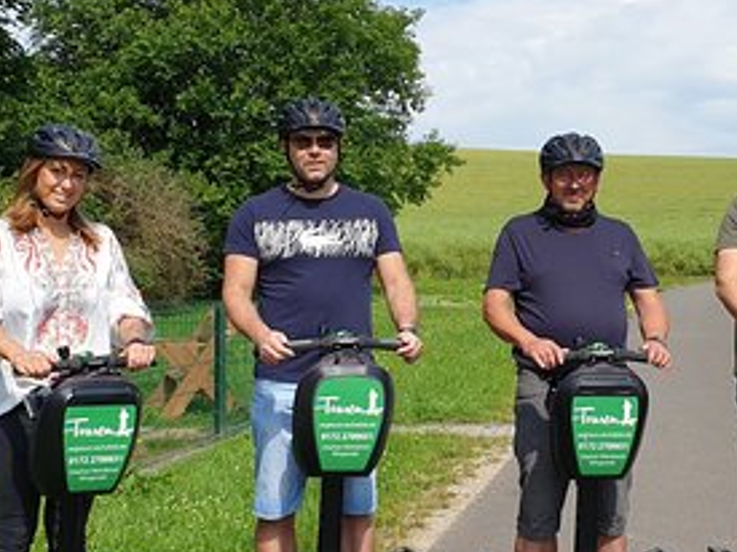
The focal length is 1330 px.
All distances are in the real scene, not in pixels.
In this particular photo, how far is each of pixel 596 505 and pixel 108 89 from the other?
31.9 metres

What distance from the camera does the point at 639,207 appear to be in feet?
232

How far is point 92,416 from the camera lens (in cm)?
408

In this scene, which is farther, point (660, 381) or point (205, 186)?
point (205, 186)

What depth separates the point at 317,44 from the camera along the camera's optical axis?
3660 centimetres

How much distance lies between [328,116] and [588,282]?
1039 mm

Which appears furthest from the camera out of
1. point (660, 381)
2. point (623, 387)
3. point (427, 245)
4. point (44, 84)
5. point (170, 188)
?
point (427, 245)

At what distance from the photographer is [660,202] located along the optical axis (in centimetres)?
7324

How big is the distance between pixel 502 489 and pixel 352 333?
4758mm

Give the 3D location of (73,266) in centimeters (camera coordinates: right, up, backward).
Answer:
(-92, 3, -439)

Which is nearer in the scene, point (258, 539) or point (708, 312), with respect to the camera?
point (258, 539)

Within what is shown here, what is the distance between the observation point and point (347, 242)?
15.0 feet

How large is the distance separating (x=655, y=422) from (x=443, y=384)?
3.39m

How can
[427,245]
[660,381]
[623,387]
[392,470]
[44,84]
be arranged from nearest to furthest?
[623,387], [392,470], [660,381], [44,84], [427,245]

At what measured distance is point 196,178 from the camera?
33357 millimetres

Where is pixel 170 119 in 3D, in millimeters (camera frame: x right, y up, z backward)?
(-5020, 4043, -35460)

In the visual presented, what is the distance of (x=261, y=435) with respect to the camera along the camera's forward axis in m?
4.58

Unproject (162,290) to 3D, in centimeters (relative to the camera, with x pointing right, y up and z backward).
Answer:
(-342, -25, -2326)

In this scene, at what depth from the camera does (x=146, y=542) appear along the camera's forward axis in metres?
7.03

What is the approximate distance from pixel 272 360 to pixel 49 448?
74 cm

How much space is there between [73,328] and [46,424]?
0.42m

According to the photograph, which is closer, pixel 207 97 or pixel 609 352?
pixel 609 352

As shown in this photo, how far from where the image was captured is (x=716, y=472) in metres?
9.44
